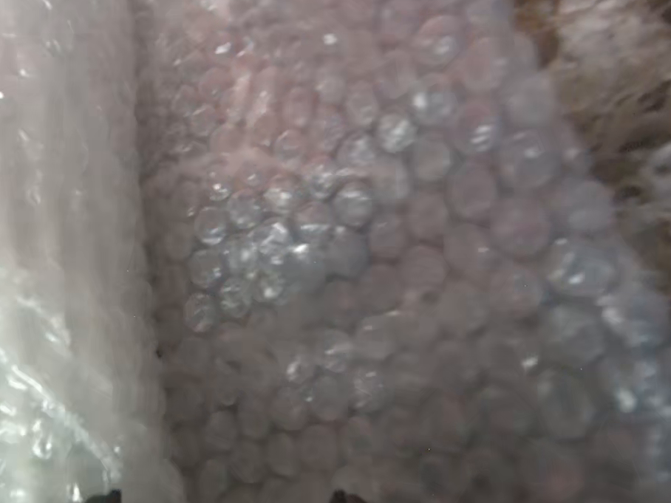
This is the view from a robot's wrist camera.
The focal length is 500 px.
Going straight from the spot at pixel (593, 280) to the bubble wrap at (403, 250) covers 36 millimeters.
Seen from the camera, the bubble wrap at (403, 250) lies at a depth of 122 millimeters.
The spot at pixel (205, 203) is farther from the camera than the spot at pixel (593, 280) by 27 millimeters.
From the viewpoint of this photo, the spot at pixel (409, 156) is 124 millimeters away.
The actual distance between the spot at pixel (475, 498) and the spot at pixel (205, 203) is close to 92 millimeters.
